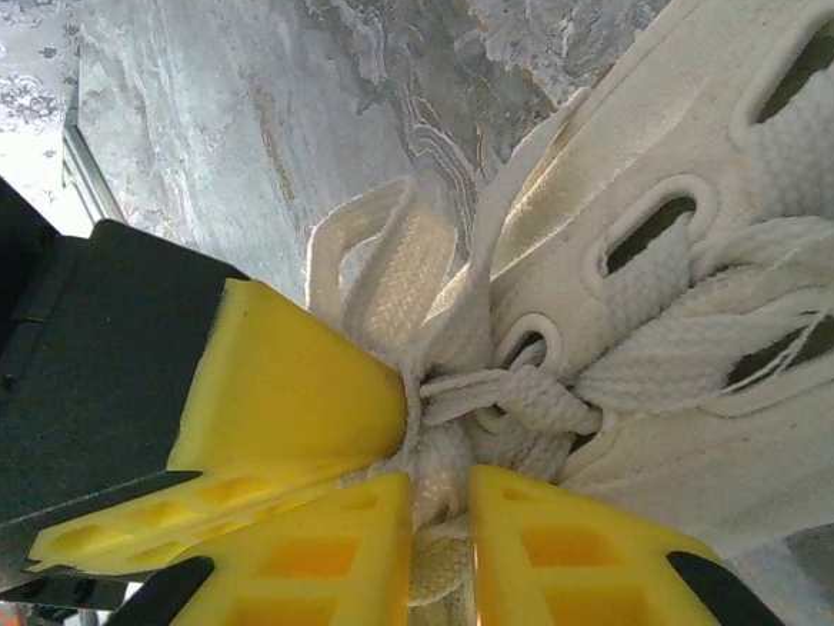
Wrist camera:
How far left/right, up/down and in/out from the fingertips is the shoe at (654, 339)?
[A] left 3.1 centimetres, then up 3.0 centimetres, then back 0.0 centimetres
[B] right 3.1 centimetres, then up 3.0 centimetres, then back 0.0 centimetres
[C] right 3.1 centimetres, then down 3.0 centimetres, then back 0.0 centimetres
[D] left 3.1 centimetres, then down 3.0 centimetres, then back 0.0 centimetres
-> B
